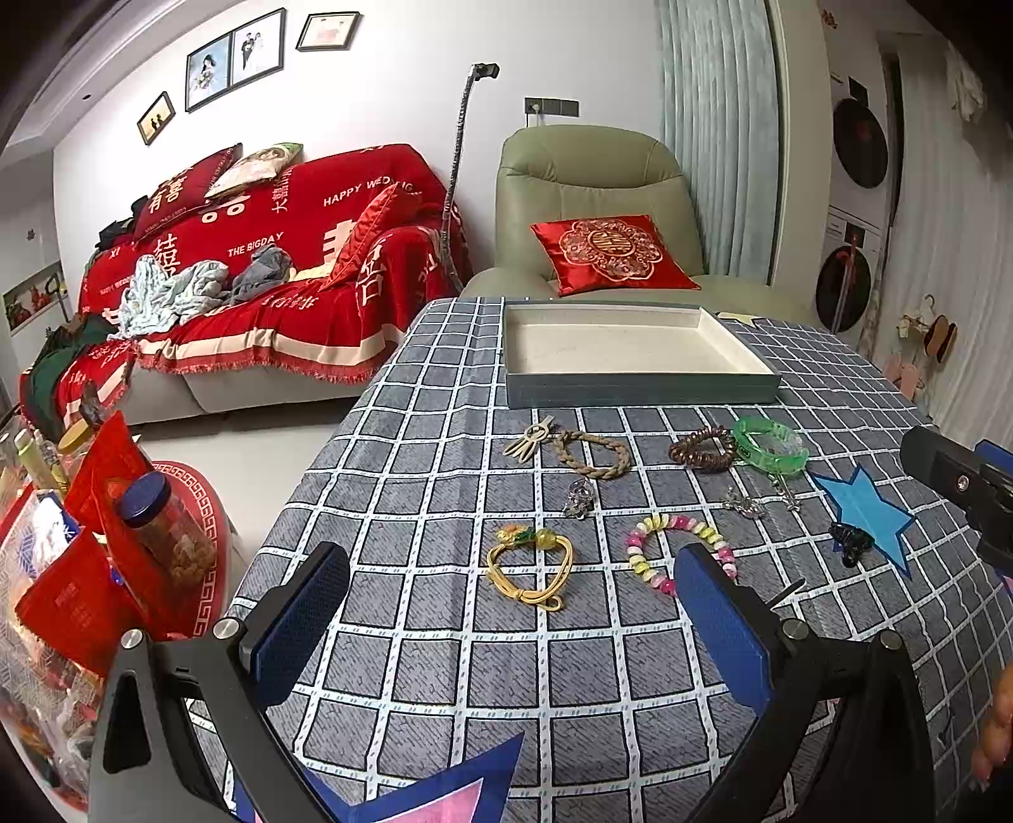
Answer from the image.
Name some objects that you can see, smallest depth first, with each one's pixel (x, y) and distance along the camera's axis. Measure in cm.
colorful beaded bracelet: [658, 579]; 19.9 cm
silver hair clip: [748, 508]; 24.1 cm
silver hair clip: [580, 502]; 25.3 cm
brown bead bracelet: [685, 451]; 27.6 cm
green bangle: [769, 446]; 29.5 cm
tan braided bracelet: [561, 442]; 30.0 cm
shallow rectangular box: [557, 354]; 43.1 cm
red pillow: [394, 207]; 97.6 cm
red pillow: [627, 251]; 101.4 cm
green armchair: [554, 173]; 117.8 cm

